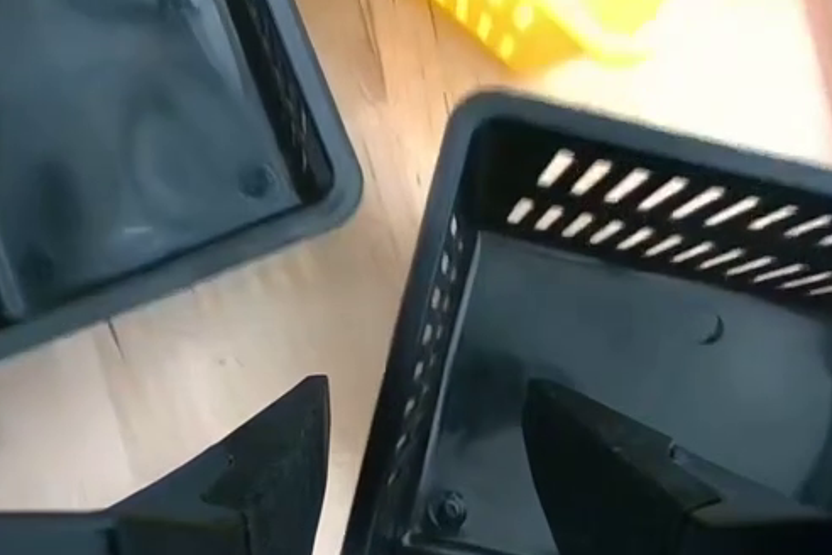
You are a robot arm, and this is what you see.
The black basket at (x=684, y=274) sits 7.3 centimetres from the gripper's fingertips.
